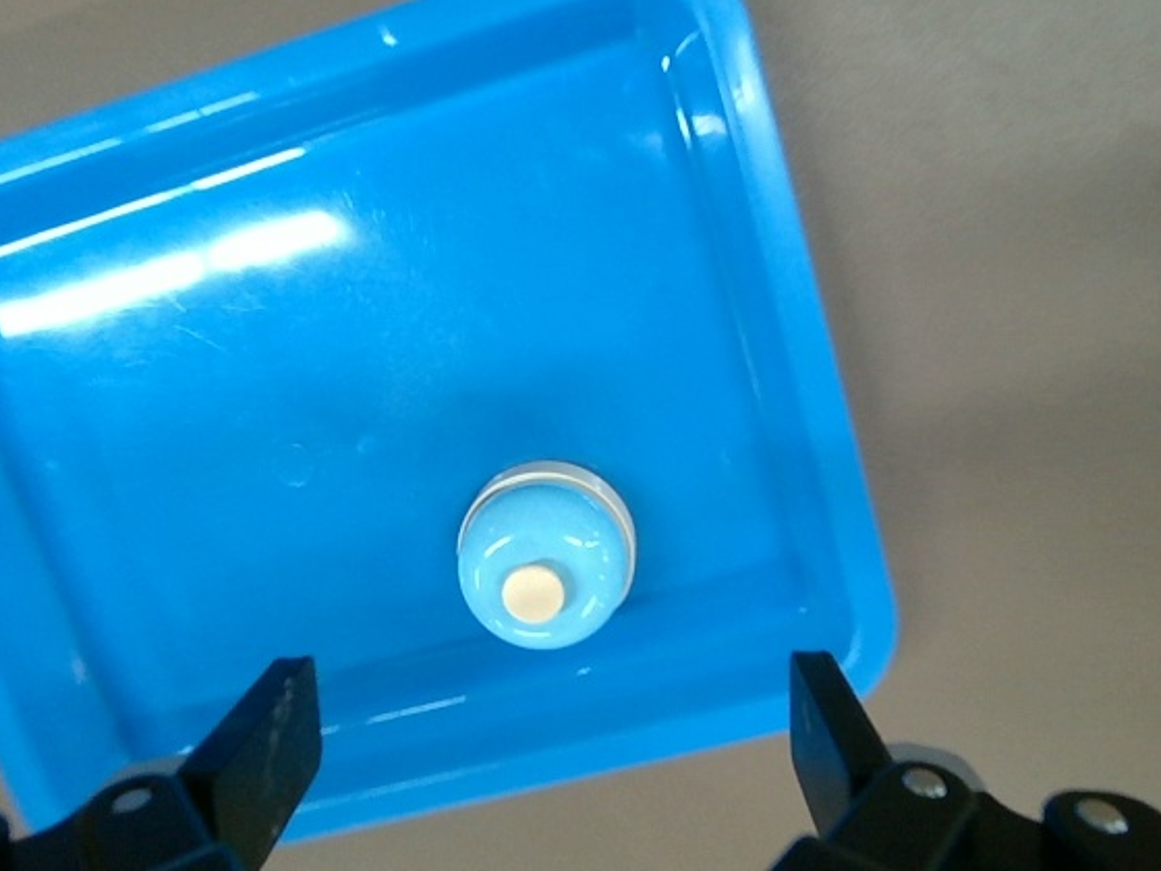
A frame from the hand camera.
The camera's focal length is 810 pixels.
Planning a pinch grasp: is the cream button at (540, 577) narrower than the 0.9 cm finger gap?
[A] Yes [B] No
[B]
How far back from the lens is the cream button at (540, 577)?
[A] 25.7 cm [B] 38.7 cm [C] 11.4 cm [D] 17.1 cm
[A]
